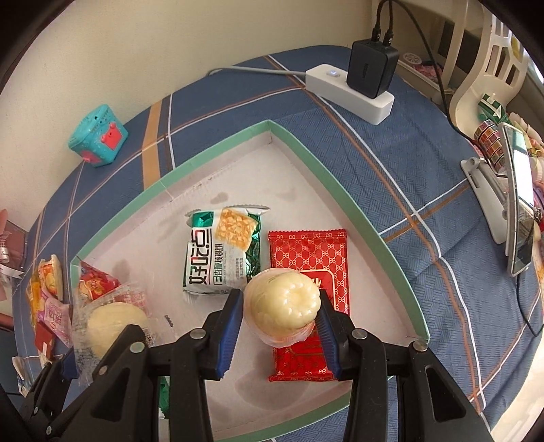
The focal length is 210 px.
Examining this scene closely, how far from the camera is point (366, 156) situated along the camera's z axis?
0.188 m

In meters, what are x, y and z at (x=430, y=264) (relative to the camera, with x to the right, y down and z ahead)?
(0.132, 0.022, 0.143)

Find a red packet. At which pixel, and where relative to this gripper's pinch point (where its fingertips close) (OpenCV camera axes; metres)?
(309, 252), offset (0.024, -0.027, 0.025)

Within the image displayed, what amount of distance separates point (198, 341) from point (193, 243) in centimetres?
8.9

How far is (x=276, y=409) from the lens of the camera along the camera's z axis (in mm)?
125

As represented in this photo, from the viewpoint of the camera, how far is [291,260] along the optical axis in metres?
0.153

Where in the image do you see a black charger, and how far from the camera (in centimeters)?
[360, 81], 17.1 centimeters

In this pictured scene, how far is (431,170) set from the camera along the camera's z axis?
0.174 metres

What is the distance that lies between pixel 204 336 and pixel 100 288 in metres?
0.138

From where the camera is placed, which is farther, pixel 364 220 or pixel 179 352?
pixel 364 220

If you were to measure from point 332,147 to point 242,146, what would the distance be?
92mm

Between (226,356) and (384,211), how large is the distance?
0.542 feet

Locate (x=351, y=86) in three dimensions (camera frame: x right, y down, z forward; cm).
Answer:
(8.8, -17.9, 18.5)

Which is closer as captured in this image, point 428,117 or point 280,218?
point 280,218

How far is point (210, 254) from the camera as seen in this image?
14.3cm

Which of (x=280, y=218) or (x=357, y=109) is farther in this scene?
(x=357, y=109)

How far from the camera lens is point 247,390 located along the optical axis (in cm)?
13.3

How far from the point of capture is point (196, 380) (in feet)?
0.168

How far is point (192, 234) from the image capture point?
0.481ft

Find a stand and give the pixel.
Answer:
[488, 197]
